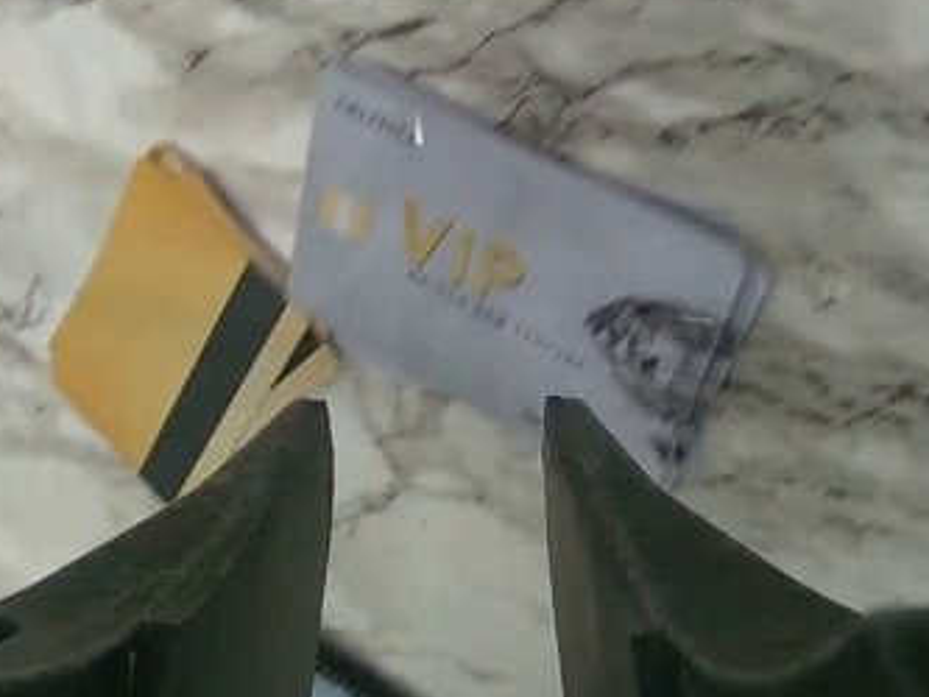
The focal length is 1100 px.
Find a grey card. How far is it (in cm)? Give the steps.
Pixel: (467, 260)
Edge pixels: (305, 182), (711, 367)
Size in pixels = √((711 - 305)² + (367 - 182)²) = 446 px
Physical size ≈ 8.8 cm
Depth = focal length × physical size / size in pixels = 1100 × 8.8 / 446 = 21.7 cm
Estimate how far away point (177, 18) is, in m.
0.225
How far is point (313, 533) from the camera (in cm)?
12.7
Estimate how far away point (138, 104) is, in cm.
24.0
